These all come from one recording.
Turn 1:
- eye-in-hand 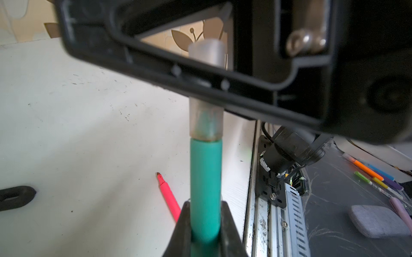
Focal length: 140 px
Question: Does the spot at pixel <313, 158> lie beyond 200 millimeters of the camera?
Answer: Yes.

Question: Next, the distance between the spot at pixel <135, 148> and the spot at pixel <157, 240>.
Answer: Just about 161 millimeters.

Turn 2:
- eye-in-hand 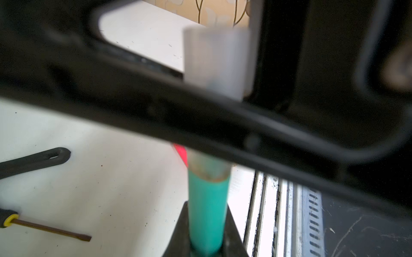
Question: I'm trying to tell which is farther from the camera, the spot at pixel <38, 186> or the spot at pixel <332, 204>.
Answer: The more distant is the spot at pixel <332, 204>.

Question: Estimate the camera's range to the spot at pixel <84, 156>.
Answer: 242 millimeters, roughly.

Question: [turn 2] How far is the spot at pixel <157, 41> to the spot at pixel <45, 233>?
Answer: I get 445 millimeters.

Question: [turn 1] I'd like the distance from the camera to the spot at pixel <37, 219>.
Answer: I'd estimate 186 millimeters.

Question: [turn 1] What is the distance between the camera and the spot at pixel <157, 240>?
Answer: Approximately 211 millimeters.

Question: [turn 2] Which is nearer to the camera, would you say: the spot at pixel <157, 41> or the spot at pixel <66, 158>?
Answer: The spot at pixel <66, 158> sits closer.

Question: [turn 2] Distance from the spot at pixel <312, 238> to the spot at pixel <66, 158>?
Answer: Looks like 419 millimeters.

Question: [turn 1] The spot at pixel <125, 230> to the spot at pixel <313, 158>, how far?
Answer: 335 millimeters

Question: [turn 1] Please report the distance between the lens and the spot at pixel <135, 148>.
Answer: About 295 millimeters from the camera.

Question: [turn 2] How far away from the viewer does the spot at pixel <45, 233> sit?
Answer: Estimated at 189 millimeters.

